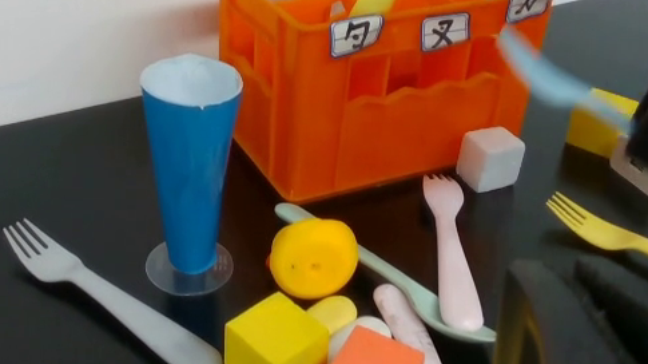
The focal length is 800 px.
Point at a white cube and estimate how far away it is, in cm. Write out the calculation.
Location: (492, 150)
Opposite edges: (491, 127), (491, 189)
Size in the image = 189 - 127 = 62 px
True size ≈ 4.4 cm
Distance = focal length · true size / size in the image = 800 · 4.4 / 62 = 56.8 cm
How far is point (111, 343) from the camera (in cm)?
42.6
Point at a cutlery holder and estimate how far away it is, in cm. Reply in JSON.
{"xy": [358, 102], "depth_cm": 52.2}
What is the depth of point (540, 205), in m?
0.554
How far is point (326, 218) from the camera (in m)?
0.535
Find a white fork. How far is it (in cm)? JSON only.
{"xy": [47, 260], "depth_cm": 47.2}
